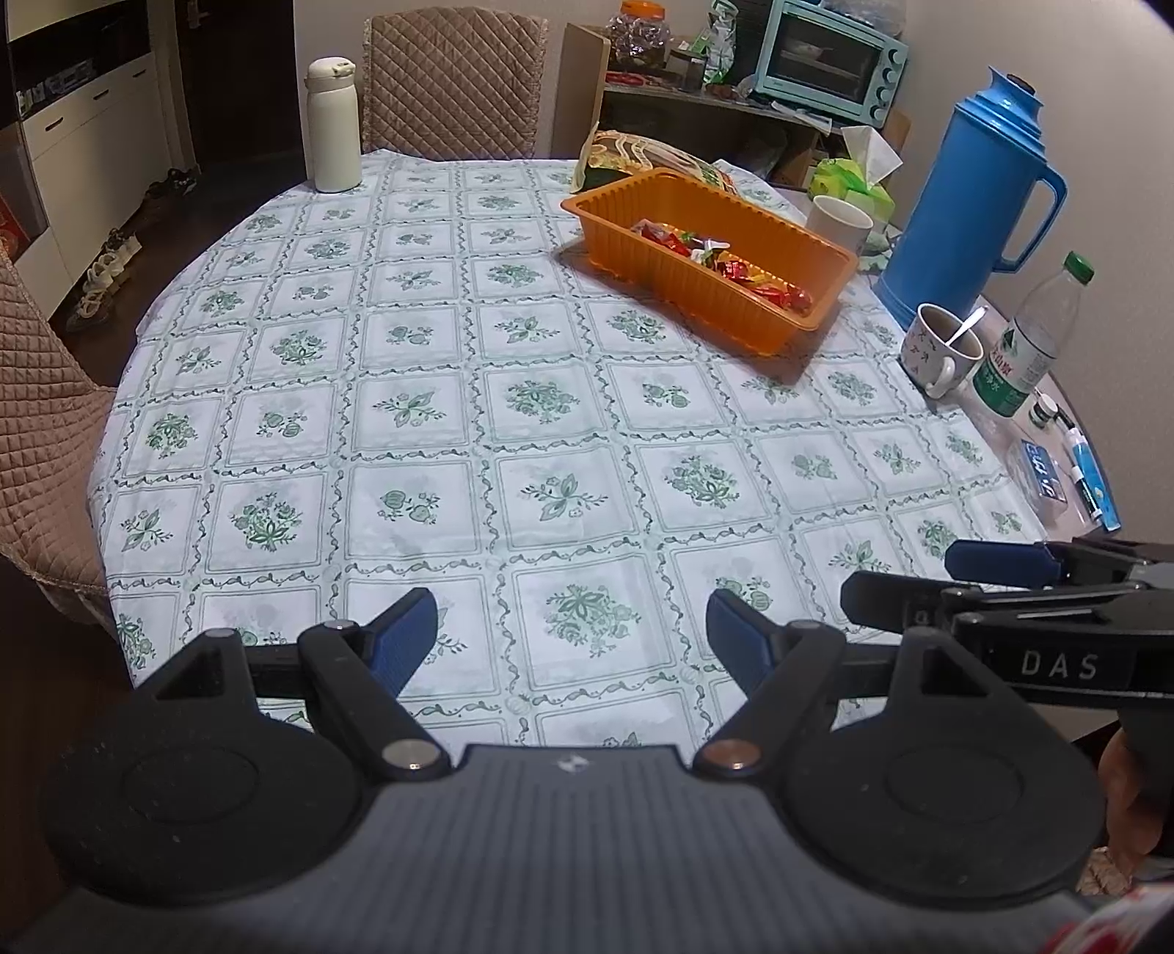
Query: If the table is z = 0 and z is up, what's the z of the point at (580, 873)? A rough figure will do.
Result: Approx. 0.24 meters.
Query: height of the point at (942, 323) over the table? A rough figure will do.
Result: Approx. 0.05 meters.
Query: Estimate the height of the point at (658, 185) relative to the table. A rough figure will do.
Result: Approx. 0.05 meters.
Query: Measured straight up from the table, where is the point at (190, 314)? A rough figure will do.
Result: Approx. 0.00 meters.
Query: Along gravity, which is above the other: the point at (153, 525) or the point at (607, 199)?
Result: The point at (607, 199).
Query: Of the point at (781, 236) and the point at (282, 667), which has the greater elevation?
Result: The point at (282, 667).
